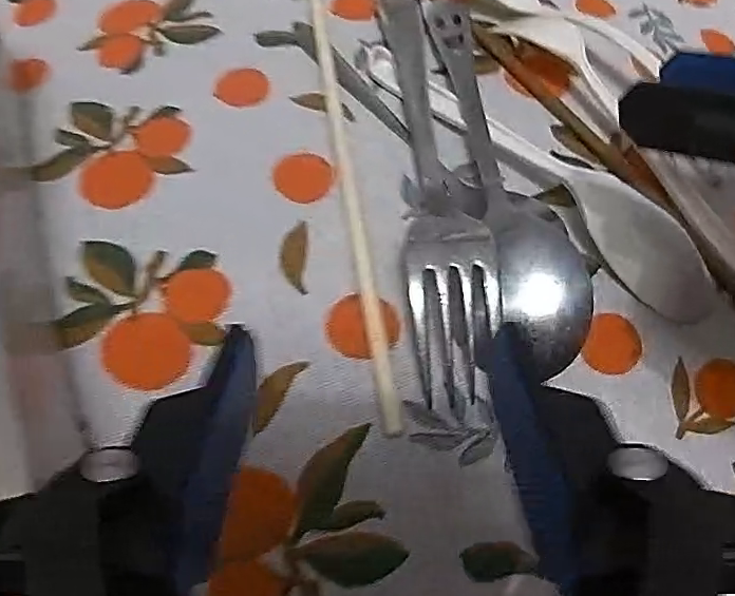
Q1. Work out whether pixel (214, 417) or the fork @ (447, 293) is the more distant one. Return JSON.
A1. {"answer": "fork @ (447, 293)"}

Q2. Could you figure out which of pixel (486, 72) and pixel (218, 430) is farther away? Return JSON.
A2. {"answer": "pixel (486, 72)"}

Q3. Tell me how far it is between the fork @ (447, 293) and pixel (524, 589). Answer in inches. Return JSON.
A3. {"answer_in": 3.4}

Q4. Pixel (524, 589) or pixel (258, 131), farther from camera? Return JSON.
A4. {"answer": "pixel (258, 131)"}

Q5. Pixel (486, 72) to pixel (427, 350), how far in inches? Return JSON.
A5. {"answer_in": 5.0}

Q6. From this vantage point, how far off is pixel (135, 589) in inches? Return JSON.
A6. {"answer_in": 2.8}

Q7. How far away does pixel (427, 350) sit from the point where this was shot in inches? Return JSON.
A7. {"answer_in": 7.3}

